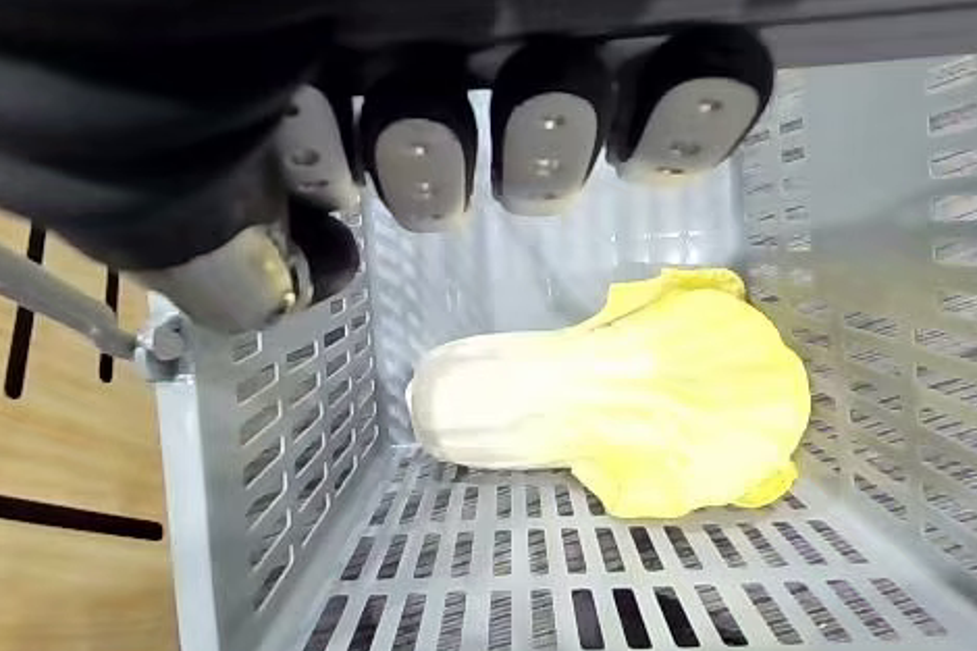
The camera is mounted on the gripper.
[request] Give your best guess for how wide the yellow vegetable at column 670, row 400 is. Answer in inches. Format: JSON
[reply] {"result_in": 4}
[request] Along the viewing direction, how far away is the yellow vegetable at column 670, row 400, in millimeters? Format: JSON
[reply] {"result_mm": 304}
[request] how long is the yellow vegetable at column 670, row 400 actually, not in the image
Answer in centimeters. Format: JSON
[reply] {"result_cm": 19}
